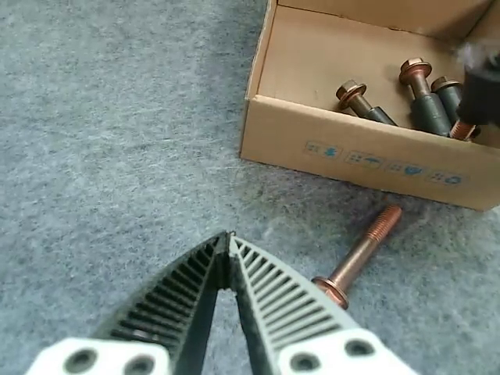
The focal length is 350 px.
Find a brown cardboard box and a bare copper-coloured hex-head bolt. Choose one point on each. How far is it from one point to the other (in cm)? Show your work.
Brown cardboard box: at (318, 44), depth ≈ 25.3 cm
Bare copper-coloured hex-head bolt: at (416, 69), depth ≈ 23.0 cm
Gap across the image ≈ 6.4 cm
Depth gap = 25.3 − 23.0 = 2.3 cm
Distance = √(gap across the image² + depth gap²) = √(6.4² + 2.3²) = 6.8 cm
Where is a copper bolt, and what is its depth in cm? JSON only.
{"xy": [336, 285], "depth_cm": 16.3}
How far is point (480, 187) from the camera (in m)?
0.185
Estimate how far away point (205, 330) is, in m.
0.104
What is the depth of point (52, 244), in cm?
17.2
